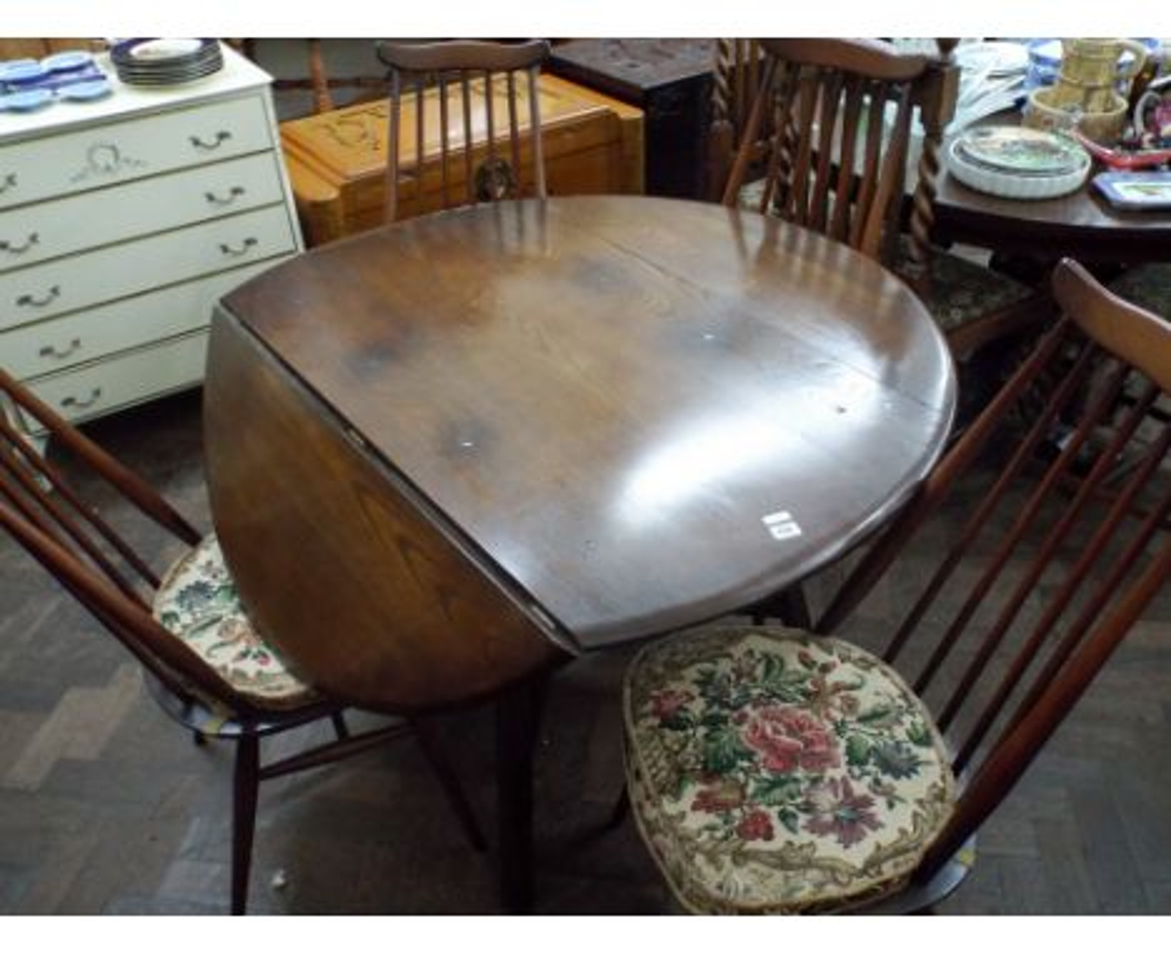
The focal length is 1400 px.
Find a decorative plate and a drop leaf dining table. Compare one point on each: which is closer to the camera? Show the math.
Decorative plate: at (1014, 178), depth ≈ 241.6 cm
Drop leaf dining table: at (551, 444), depth ≈ 185.7 cm
Comparison: 185.7 < 241.6
Closer: drop leaf dining table
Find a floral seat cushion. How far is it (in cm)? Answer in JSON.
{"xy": [779, 769], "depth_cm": 180.3}
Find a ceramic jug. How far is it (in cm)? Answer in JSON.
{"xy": [1097, 71], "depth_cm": 254.3}
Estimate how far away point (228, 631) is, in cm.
200.9
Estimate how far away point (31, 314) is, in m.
2.802
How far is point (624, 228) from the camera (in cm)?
231.7
